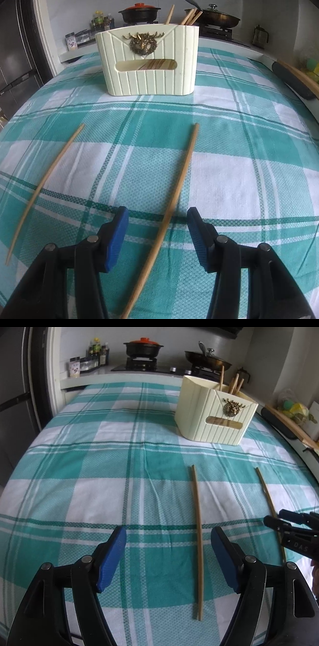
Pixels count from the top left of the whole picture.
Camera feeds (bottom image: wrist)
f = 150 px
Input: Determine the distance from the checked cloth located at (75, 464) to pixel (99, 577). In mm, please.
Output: 218 mm
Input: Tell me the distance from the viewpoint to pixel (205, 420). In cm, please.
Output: 27.5 cm
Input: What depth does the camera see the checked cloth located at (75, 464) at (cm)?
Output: 23.1 cm
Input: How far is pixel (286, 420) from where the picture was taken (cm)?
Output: 46.8 cm
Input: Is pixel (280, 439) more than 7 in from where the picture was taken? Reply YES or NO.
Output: YES
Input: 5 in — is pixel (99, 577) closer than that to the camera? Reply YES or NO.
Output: YES
